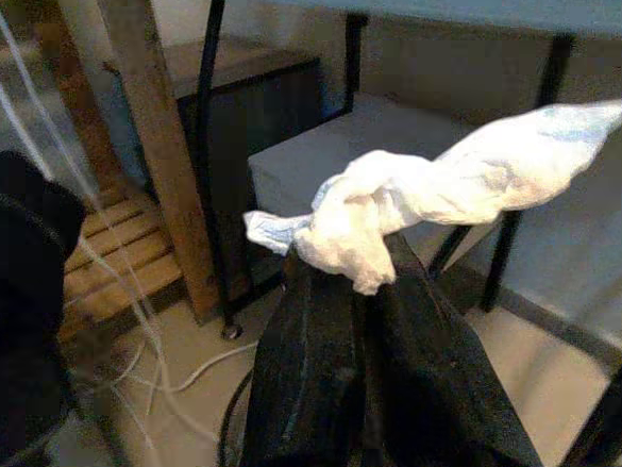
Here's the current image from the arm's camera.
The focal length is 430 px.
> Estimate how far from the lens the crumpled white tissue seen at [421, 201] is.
~7.3 centimetres
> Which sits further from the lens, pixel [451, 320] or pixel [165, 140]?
Pixel [165, 140]
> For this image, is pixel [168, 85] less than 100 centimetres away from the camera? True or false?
True
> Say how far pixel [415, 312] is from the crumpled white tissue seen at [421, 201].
~2.0 centimetres
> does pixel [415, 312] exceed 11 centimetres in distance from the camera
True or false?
False
